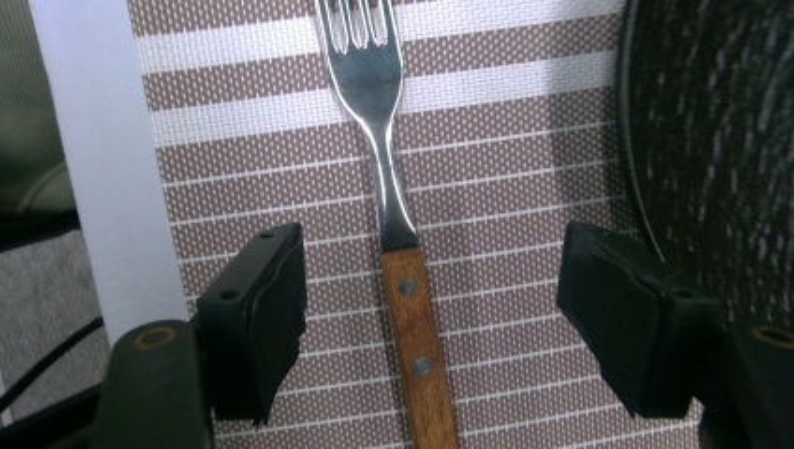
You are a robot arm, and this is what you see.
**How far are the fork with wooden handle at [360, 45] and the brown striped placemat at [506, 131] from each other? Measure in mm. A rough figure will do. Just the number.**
55

